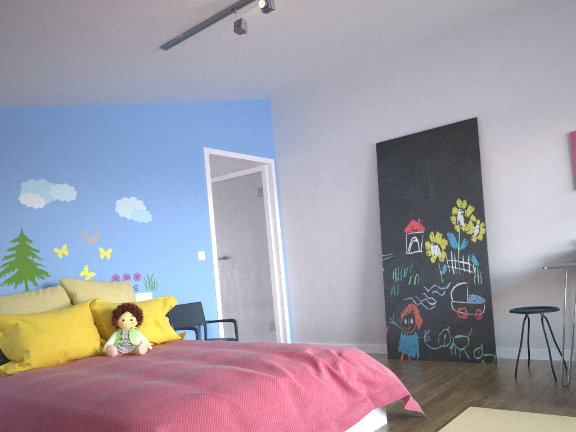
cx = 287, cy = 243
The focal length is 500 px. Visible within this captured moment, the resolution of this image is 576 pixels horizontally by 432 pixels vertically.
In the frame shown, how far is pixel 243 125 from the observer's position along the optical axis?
5.26m

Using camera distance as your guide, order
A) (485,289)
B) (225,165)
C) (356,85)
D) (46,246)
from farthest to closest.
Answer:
1. (225,165)
2. (356,85)
3. (485,289)
4. (46,246)

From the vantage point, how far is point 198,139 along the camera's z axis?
4741 mm

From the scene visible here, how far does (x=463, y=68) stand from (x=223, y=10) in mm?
2519

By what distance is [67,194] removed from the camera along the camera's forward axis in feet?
12.1

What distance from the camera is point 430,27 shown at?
4.06m

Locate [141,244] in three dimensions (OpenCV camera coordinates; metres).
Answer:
(-1.22, 0.01, 4.13)

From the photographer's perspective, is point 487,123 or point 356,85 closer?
point 487,123

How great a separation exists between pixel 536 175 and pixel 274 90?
267 cm

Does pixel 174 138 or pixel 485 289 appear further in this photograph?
pixel 174 138

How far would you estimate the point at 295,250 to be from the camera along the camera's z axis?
5.45 m

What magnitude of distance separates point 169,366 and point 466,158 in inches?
120

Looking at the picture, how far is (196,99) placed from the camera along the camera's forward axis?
15.3 ft

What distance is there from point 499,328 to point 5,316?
3.59 metres

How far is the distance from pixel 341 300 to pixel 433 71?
2.34 meters

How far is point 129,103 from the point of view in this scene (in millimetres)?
4157

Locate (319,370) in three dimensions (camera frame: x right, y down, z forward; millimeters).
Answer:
(148, 601, 2356)

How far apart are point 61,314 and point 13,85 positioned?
1.39m

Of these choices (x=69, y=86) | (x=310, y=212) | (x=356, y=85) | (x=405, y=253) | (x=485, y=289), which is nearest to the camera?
(x=69, y=86)

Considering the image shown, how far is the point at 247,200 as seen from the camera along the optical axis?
5714mm

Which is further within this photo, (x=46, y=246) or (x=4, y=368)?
(x=46, y=246)

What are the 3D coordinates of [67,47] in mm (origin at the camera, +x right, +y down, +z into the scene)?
(-1134, -1008, 2564)

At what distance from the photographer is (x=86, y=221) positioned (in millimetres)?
3782
